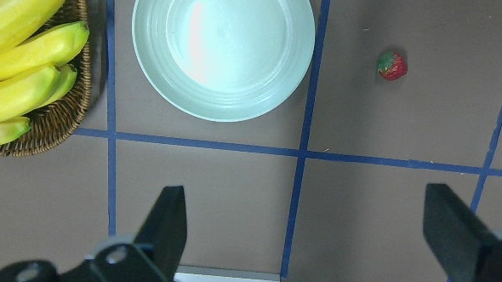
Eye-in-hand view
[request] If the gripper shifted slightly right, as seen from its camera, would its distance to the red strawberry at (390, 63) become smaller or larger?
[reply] Smaller
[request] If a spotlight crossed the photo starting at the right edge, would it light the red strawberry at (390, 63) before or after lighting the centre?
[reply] Before
